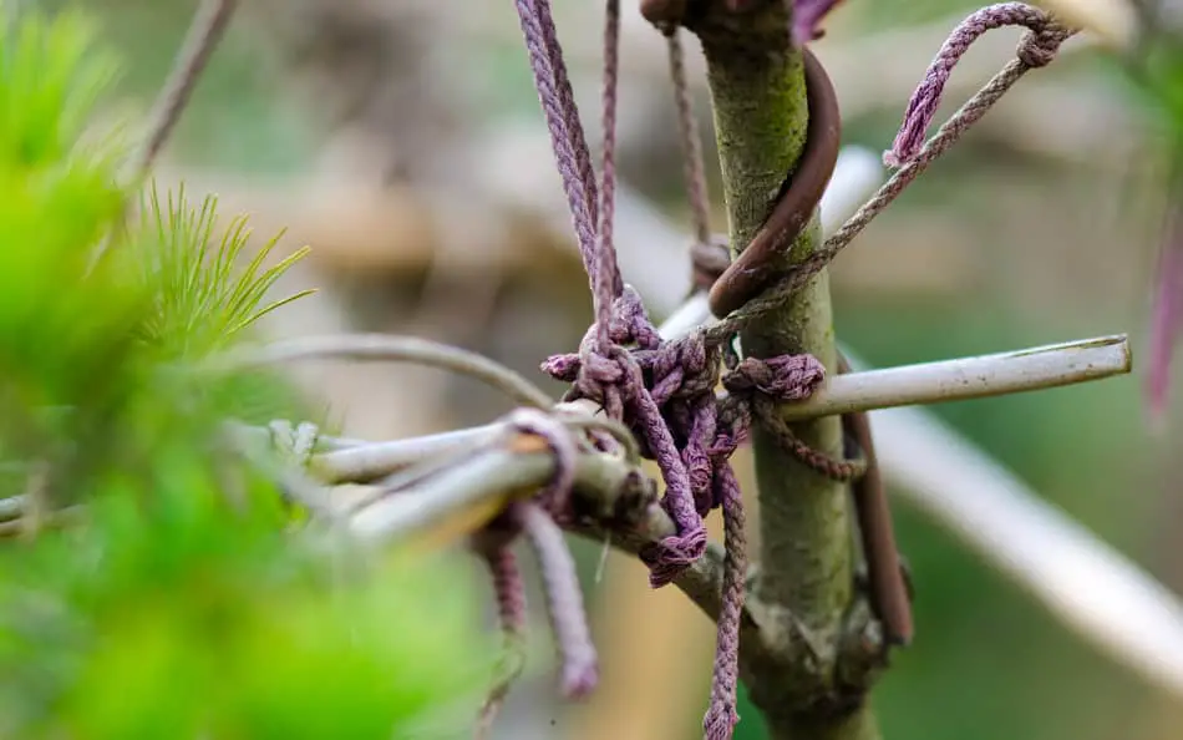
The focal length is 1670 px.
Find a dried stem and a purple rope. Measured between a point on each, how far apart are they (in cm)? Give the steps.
Dried stem: at (386, 354), depth ≈ 21.9 cm
Purple rope: at (548, 566), depth ≈ 21.4 cm
Offset in the image plane ≈ 3.5 cm
Depth offset = 21.9 - 21.4 = 0.5 cm
Straight-line distance = sqrt(offset in the image plane^2 + depth offset^2) = sqrt(3.5^2 + 0.5^2) = 3.5 cm
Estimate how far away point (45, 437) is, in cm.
21.0
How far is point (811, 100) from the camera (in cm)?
28.0
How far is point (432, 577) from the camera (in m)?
0.20
